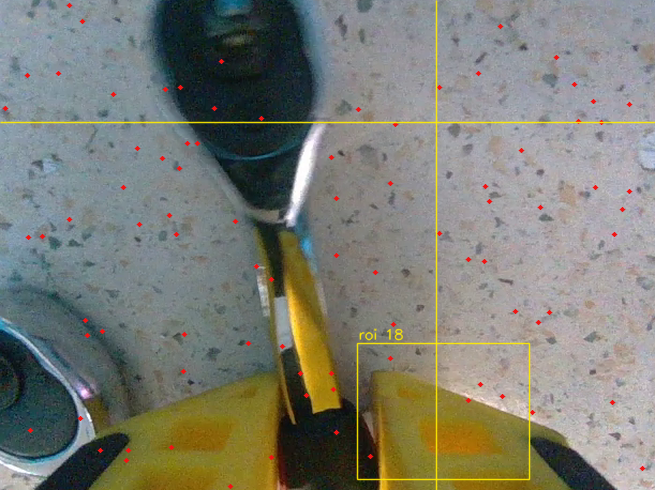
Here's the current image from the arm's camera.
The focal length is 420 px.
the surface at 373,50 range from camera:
8 cm
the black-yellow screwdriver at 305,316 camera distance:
7 cm
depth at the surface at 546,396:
9 cm
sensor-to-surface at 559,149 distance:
8 cm
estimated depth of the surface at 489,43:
8 cm
